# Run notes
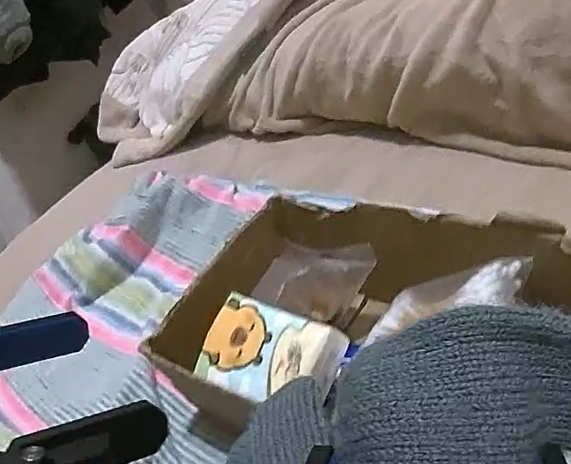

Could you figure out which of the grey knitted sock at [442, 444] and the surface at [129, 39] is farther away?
the surface at [129, 39]
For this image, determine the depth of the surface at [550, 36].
approximately 395 mm
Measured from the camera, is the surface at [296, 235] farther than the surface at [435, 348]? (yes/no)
yes
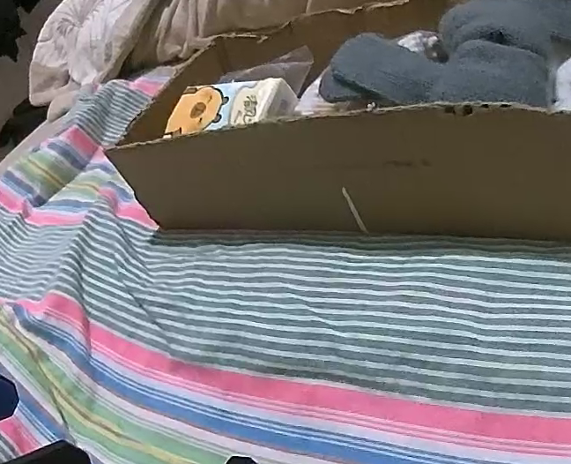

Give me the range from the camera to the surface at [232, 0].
approximately 612 mm
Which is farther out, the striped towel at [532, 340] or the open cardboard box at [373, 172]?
the open cardboard box
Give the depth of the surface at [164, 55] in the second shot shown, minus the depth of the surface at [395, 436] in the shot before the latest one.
615 mm
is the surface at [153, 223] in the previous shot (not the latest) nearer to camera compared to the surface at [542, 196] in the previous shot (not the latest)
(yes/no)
no
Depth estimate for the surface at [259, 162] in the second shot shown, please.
approximately 244 mm
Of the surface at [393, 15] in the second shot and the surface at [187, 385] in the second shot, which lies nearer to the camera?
the surface at [187, 385] in the second shot
